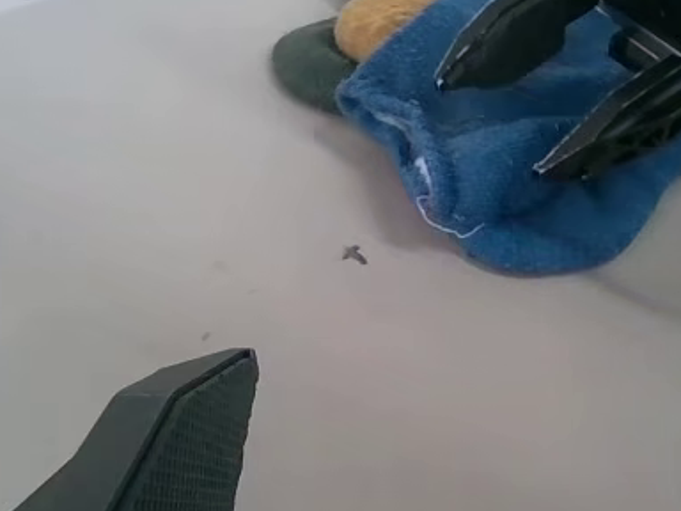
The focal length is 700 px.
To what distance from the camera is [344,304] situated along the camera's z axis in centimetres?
19.1

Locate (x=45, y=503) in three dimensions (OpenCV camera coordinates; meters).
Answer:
(-0.027, 0.023, 0.066)

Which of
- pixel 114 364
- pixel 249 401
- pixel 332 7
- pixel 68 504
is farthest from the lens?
pixel 332 7

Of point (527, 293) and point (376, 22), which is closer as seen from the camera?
point (527, 293)

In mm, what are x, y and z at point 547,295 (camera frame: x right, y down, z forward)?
(61, 12, 200)

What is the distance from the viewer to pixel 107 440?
73 mm

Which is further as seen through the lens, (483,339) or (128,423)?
(483,339)

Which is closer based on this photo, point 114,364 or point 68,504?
point 68,504

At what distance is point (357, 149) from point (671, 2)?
0.113 meters

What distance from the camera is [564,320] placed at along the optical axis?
19.3 centimetres

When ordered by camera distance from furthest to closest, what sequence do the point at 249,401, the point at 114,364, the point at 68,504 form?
the point at 114,364 > the point at 249,401 > the point at 68,504

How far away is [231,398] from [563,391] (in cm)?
10.8

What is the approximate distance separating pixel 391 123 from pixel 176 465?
0.174 m

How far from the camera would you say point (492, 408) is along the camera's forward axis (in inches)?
6.58

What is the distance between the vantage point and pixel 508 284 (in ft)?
0.662

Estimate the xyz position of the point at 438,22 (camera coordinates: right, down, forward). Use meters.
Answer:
(0.035, -0.082, 0.253)

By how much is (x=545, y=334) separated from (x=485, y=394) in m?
0.030

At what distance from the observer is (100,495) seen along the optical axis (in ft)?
0.213

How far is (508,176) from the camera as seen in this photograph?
0.699 ft

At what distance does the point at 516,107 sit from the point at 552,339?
0.090 meters

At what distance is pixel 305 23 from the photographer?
315mm

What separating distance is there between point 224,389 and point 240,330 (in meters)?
0.090

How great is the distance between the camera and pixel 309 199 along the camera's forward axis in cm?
22.3
